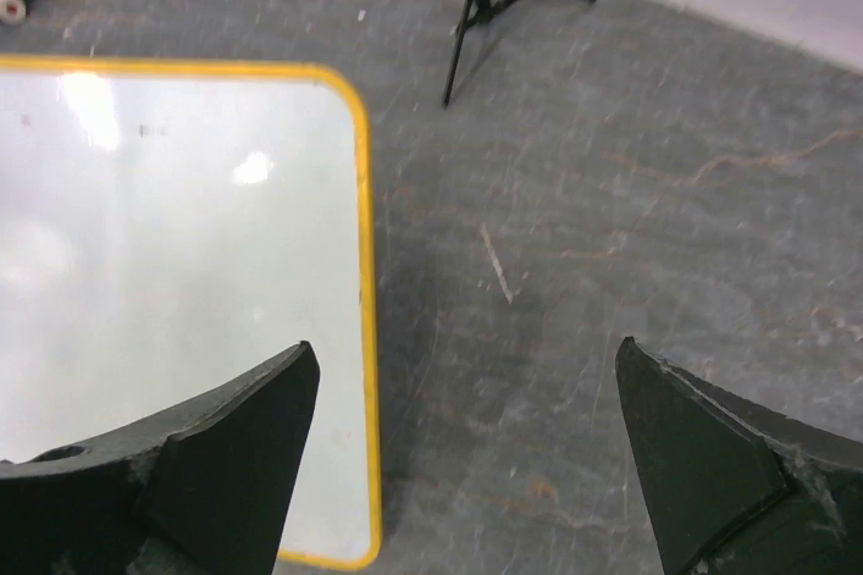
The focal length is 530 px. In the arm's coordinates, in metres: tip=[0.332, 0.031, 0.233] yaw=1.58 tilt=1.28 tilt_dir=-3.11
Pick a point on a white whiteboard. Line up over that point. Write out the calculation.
White whiteboard: pixel (164, 194)
Going straight down, the gripper lands at: (497, 447)
Offset right in the picture ≈ -0.153 m
Offset up in the picture ≈ 0.100 m
Picture right, in the arm's axes = (cos(yaw), sin(yaw)) = (cos(1.58), sin(1.58)) = (-0.009, 1.000)
Picture up, in the arm's axes = (-sin(yaw), cos(yaw)) = (-1.000, -0.009)
Move = offset right · picture right + offset up · picture up = -0.153 · (-0.009, 1.000) + 0.100 · (-1.000, -0.009) = (-0.099, -0.154) m
Goal = tip + move = (0.332, 0.031) + (-0.099, -0.154) = (0.233, -0.123) m
Distance to move = √((-0.099)² + (-0.154)²) = 0.183 m
Lined up already (within 0.02 m)? 0.183 ≥ 0.02, so no
